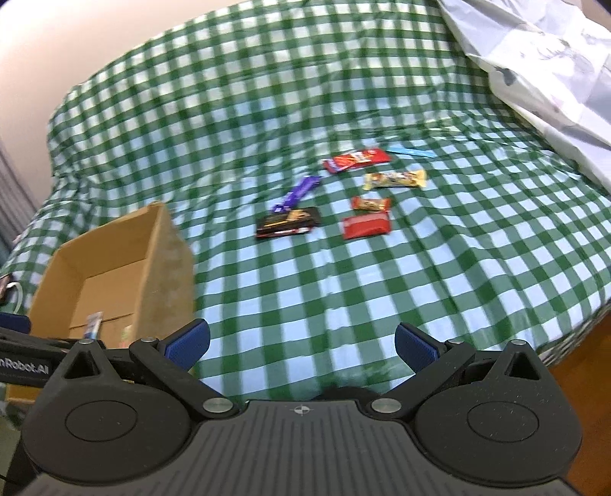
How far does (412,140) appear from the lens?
638 millimetres

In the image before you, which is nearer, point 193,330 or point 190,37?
point 193,330

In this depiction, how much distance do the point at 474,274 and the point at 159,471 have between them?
1.349 ft

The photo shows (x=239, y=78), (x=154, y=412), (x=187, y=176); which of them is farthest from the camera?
(x=187, y=176)

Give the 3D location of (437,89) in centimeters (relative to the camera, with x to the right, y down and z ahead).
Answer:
(38.0, -46.7, 63.8)

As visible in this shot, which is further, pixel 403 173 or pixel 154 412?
pixel 403 173

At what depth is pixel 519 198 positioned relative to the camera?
0.430m

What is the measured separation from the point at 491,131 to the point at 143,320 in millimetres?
877

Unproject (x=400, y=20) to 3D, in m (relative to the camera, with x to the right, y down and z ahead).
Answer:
(0.270, -0.645, 0.552)

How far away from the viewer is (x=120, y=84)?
550mm

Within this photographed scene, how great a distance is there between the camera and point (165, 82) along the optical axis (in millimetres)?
574

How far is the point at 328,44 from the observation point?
0.578m

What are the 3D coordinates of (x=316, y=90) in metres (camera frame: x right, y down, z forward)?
(0.034, -0.412, 0.629)

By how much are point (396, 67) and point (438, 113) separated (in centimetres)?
17.0

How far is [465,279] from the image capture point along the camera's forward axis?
355mm

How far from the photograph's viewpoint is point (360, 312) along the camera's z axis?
1.182 feet

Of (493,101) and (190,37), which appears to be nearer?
(190,37)

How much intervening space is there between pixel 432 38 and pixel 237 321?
0.873 meters

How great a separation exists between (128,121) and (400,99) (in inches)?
28.88

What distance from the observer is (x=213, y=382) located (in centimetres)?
33.4

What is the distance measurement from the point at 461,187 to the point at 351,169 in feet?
0.782

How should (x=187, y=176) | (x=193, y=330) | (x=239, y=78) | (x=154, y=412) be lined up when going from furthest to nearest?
(x=187, y=176), (x=239, y=78), (x=193, y=330), (x=154, y=412)

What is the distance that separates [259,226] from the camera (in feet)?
1.708
